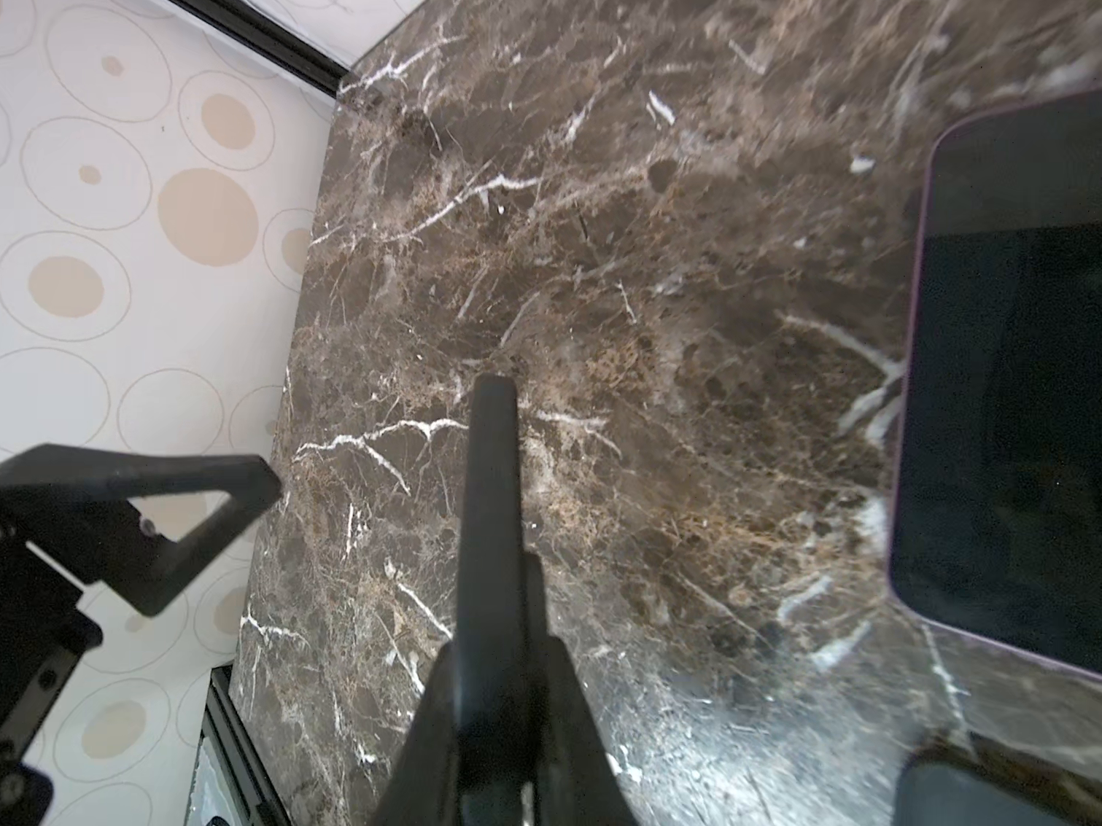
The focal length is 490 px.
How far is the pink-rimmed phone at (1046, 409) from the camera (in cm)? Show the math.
True size ≈ 14.7 cm
Opposite edges: (1046, 101), (1046, 660)
Size in the image = 660 - 101 = 559 px
Depth = focal length × true size / size in the image = 490 × 14.7 / 559 = 12.9 cm
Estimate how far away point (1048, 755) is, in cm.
13.0
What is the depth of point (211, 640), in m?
0.610
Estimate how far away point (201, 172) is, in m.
0.574
